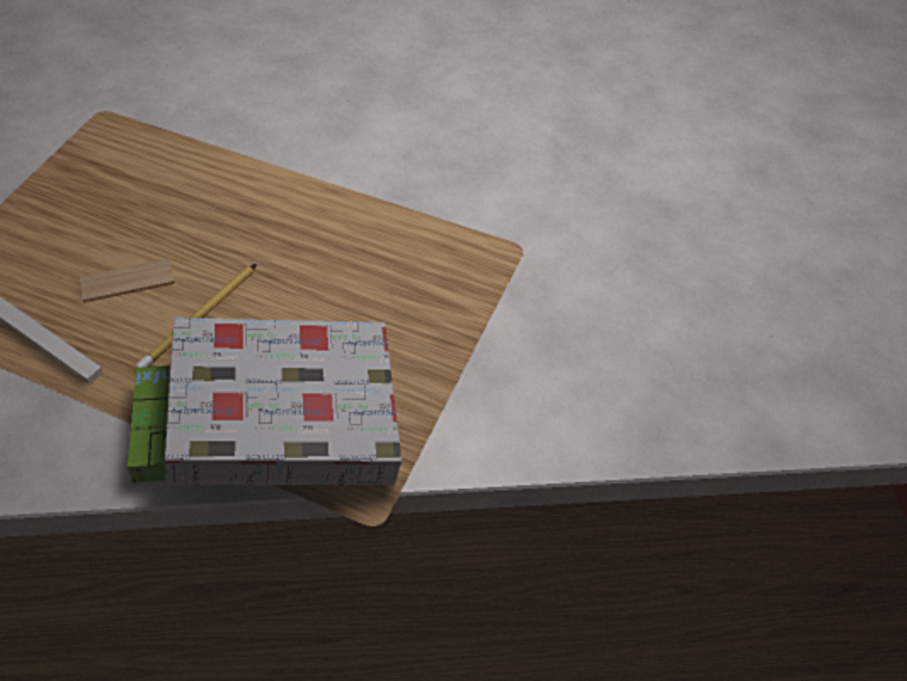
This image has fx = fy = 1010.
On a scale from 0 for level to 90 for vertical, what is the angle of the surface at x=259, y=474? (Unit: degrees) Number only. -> 90
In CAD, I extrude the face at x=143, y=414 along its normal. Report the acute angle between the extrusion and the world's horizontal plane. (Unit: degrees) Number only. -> 90
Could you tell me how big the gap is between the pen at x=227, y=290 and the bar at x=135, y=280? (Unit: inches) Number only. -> 1.6
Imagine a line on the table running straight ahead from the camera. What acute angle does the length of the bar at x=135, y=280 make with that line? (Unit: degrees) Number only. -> 67
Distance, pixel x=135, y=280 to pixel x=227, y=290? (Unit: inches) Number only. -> 3.3
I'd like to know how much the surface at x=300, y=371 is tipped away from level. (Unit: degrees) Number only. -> 8
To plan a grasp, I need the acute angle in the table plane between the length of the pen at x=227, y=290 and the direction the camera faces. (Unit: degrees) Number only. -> 30
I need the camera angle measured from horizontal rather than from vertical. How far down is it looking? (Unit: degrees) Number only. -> 51
